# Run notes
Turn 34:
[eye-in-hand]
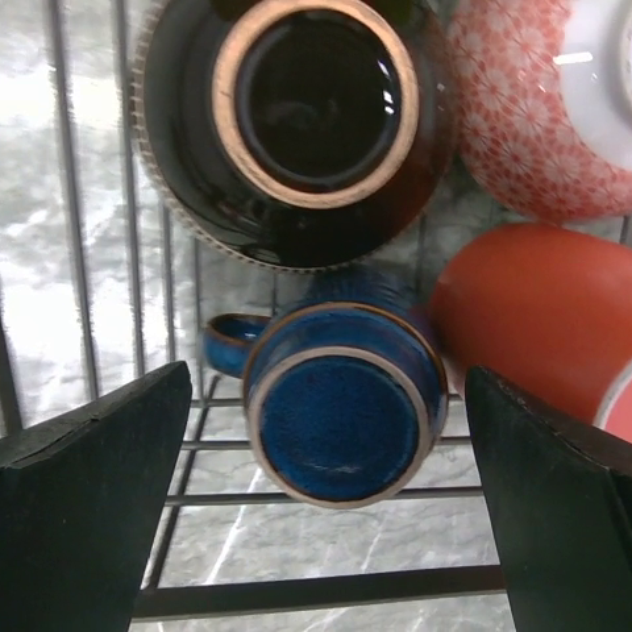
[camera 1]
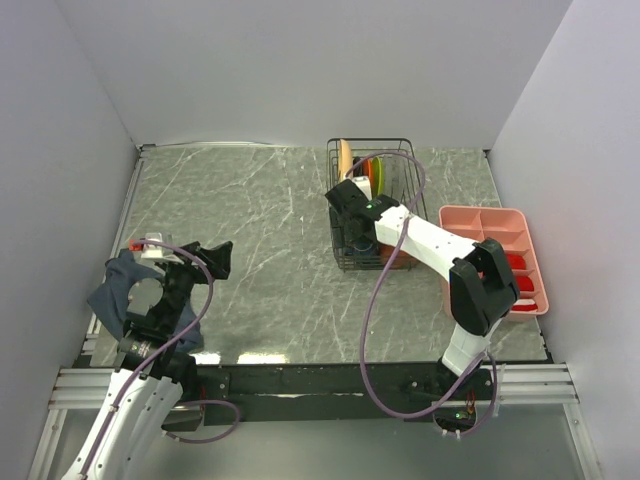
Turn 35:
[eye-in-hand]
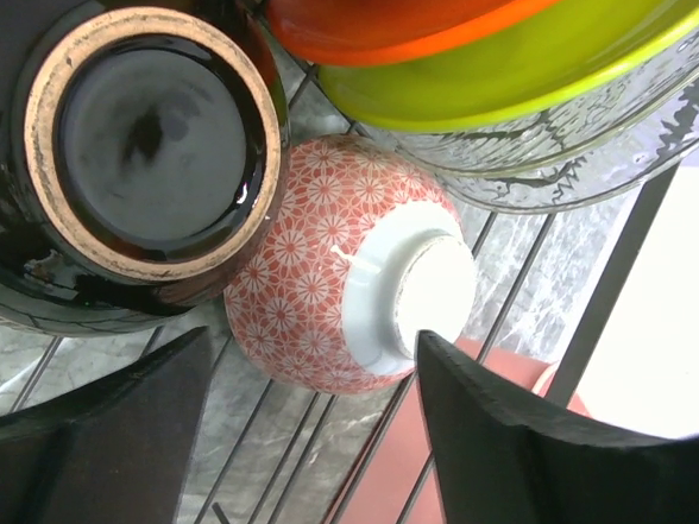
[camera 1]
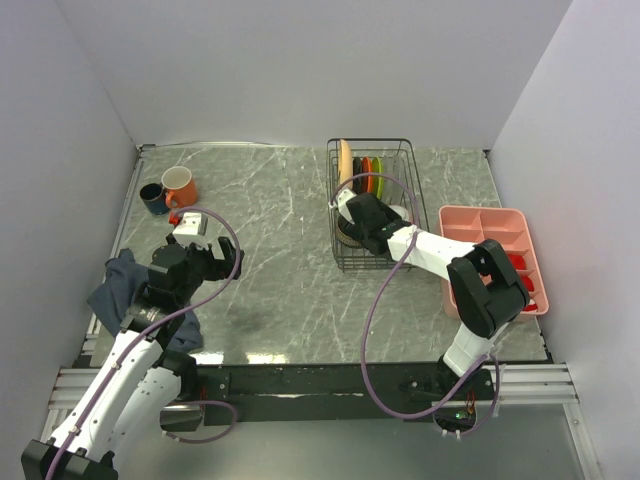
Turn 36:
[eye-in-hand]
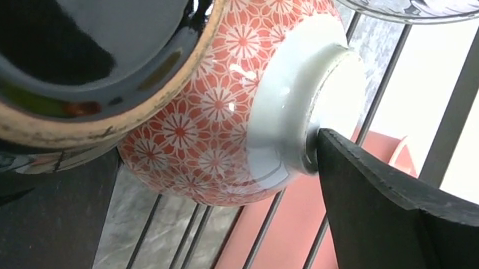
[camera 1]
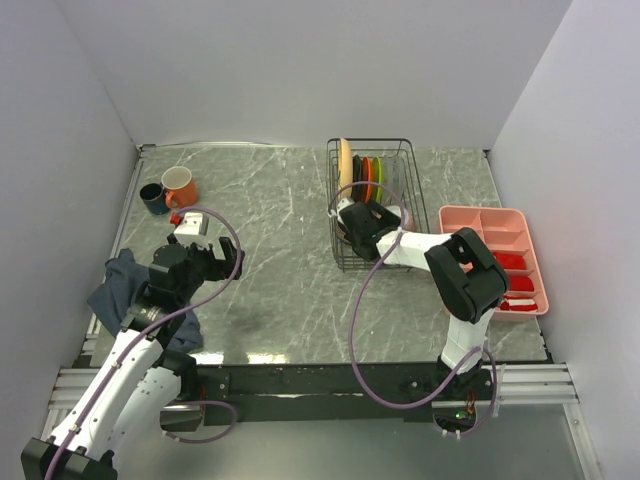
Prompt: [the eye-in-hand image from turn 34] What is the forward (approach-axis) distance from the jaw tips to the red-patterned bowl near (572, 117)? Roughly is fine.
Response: 3 inches

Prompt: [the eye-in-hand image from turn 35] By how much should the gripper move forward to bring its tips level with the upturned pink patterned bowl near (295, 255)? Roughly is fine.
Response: 1 inch

